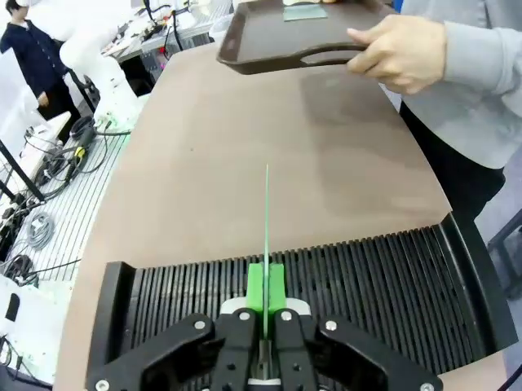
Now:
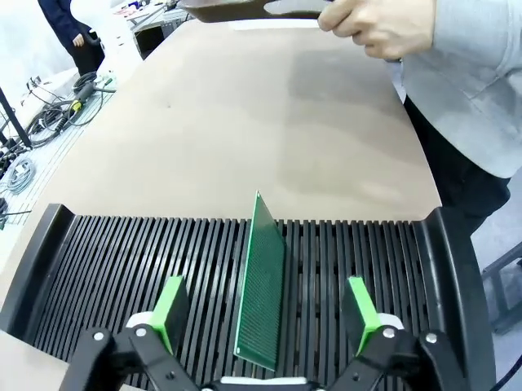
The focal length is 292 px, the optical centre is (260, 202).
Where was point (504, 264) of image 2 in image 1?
[506, 234]
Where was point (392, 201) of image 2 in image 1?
[411, 210]
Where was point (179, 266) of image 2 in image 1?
hidden
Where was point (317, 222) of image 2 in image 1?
[360, 241]
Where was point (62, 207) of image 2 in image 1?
[123, 264]
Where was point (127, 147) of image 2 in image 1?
[163, 194]
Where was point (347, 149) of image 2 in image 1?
[366, 170]
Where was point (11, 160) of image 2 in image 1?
[24, 216]
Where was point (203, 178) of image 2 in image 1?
[249, 216]
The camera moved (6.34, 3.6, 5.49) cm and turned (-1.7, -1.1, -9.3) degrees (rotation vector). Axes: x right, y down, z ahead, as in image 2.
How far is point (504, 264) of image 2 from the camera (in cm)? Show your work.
Same point in image 1: (506, 234)
Lens distortion: too large to triangulate
Depth ≈ 90.2 cm
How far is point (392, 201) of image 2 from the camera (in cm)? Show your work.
Same point in image 1: (411, 210)
Lens distortion: too large to triangulate
Depth ≈ 31.3 cm
